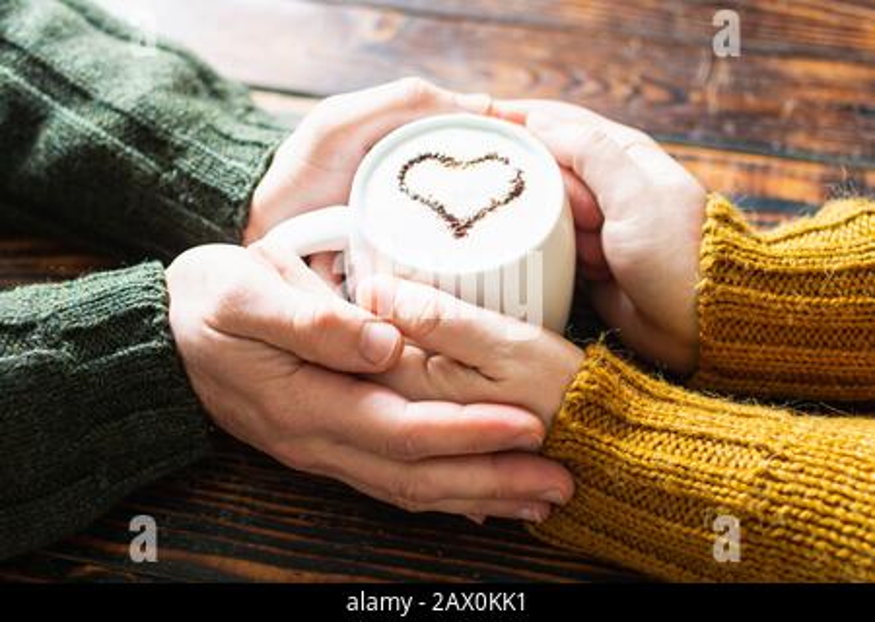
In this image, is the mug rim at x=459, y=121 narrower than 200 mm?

yes

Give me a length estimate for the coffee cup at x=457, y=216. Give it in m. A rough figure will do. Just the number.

0.12

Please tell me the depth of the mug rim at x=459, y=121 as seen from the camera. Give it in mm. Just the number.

637

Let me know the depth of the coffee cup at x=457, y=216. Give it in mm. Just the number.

607

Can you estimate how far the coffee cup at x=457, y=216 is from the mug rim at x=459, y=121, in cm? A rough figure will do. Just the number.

5

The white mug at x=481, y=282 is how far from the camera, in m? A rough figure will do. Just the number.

0.60

